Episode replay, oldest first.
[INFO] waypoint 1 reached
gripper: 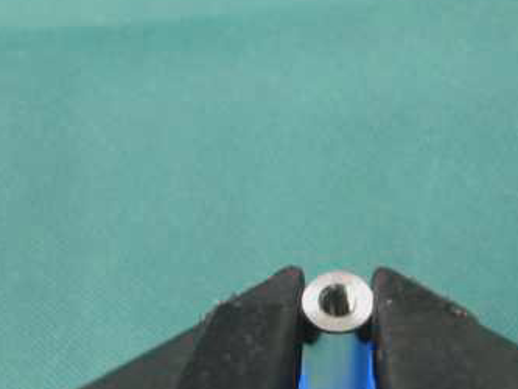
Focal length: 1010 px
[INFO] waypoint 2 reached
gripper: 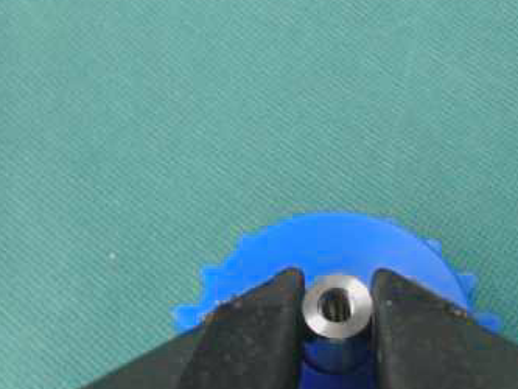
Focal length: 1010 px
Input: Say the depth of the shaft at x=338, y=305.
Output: approx. 15 centimeters
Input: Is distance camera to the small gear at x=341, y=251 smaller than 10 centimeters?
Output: no
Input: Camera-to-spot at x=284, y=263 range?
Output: approx. 18 centimeters
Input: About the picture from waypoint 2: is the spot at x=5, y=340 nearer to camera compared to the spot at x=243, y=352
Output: no
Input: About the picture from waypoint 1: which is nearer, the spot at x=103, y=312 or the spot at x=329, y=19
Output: the spot at x=103, y=312
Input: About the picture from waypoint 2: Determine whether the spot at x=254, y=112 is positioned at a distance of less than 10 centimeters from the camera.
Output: no
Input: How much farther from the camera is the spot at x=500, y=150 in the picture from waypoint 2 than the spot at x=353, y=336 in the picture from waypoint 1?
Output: 10 centimeters
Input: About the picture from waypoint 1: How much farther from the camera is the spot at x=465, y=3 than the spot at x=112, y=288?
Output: approx. 5 centimeters
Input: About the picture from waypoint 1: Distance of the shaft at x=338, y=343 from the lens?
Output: approx. 14 centimeters
